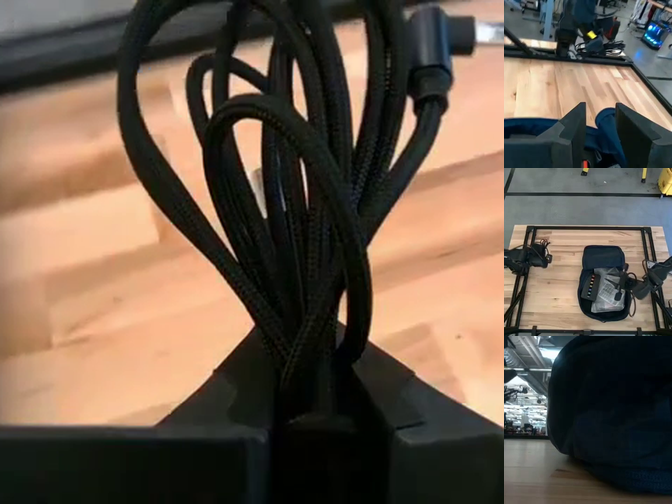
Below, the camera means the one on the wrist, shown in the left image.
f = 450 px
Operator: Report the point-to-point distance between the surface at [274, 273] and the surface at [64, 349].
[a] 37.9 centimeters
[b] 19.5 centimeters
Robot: [b] 19.5 centimeters
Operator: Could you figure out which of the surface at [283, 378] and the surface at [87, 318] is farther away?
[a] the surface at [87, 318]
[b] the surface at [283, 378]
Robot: [a] the surface at [87, 318]
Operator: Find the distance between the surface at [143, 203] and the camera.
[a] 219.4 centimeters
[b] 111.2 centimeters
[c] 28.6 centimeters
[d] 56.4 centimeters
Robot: [c] 28.6 centimeters
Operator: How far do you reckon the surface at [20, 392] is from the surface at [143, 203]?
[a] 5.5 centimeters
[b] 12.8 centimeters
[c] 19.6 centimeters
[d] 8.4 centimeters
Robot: [b] 12.8 centimeters
